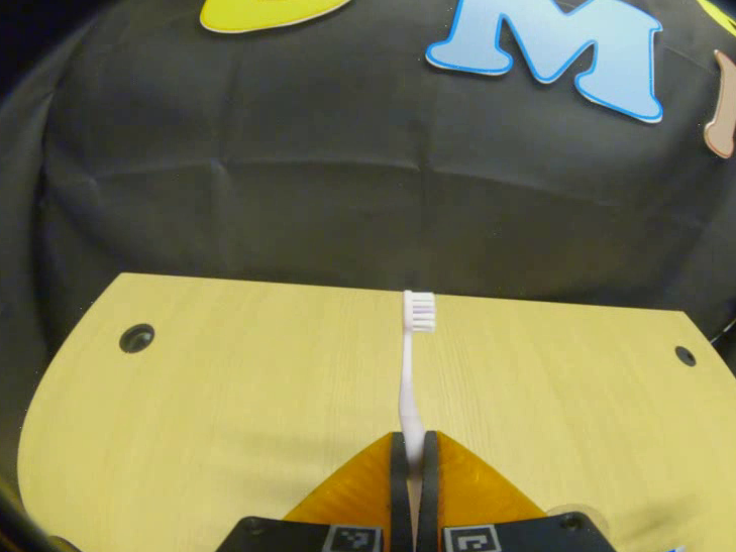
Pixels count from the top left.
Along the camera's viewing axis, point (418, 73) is 14.9 in out.
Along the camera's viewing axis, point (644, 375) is 11.6 in out.
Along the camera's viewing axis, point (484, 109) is 15.5 in out.
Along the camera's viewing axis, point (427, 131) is 16.8 in out.
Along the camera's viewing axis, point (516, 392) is 11.4 in out.
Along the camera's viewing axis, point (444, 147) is 17.2 in out.
